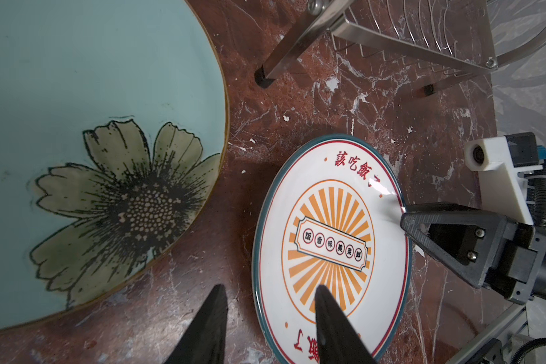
Taken left-right from the claw, the pale teal flowered plate located at (59, 75) is located 4.5 in left.
To line the gripper up with the orange sunburst located at (329, 236), it needs to move 2.2 in right.
As far as I can tell, the pale teal flowered plate located at (59, 75) is 4.7 in from the camera.
Looking through the wrist camera, the vertical separation between the gripper's forward line and the pale teal flowered plate located at (59, 75) is 3.0 in up.
